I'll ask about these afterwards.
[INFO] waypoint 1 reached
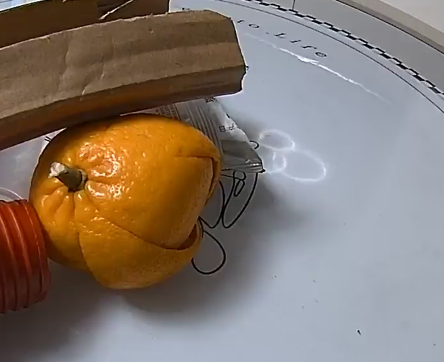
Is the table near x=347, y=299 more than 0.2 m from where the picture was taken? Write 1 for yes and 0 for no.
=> 0
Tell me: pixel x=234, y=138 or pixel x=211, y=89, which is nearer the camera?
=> pixel x=211, y=89
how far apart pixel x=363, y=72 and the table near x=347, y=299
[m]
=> 0.261 m
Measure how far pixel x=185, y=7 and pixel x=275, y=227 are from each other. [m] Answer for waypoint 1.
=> 0.319 m
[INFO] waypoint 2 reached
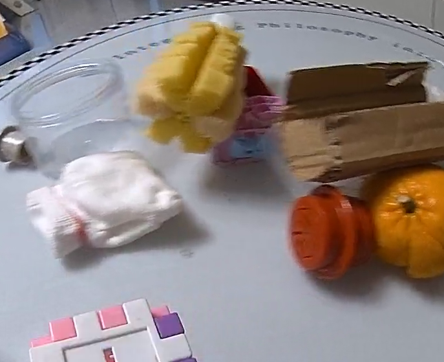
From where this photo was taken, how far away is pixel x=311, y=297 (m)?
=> 0.179 m
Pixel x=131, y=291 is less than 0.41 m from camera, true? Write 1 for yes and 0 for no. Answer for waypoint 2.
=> 1
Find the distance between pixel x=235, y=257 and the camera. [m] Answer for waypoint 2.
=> 0.199 m
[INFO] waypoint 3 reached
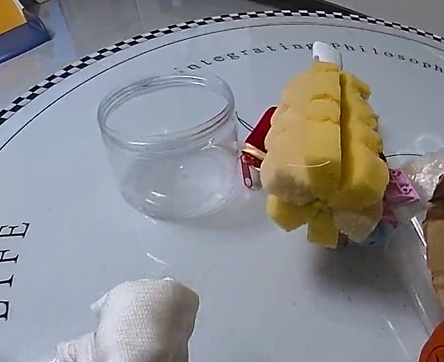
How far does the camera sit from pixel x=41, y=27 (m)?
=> 1.738 m
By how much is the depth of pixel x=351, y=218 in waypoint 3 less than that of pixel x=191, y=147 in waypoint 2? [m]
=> 0.061 m
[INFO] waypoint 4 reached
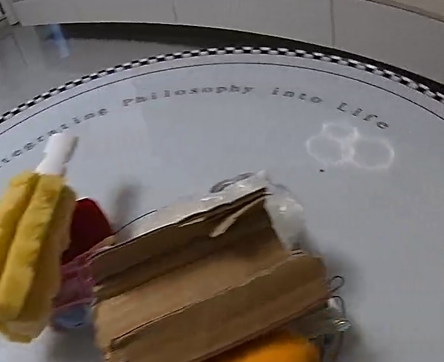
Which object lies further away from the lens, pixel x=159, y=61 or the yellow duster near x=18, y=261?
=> pixel x=159, y=61
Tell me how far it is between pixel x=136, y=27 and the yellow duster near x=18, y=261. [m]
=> 2.138 m
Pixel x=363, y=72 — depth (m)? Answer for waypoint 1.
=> 0.341 m
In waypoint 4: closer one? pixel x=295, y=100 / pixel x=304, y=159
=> pixel x=304, y=159
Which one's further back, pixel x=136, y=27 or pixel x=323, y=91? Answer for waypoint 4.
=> pixel x=136, y=27
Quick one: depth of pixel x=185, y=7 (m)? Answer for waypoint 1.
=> 0.400 m
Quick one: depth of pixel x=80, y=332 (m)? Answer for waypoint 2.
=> 0.091 m
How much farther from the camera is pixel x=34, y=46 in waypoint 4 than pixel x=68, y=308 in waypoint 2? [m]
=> 2.041 m
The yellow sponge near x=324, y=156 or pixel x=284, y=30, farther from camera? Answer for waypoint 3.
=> pixel x=284, y=30
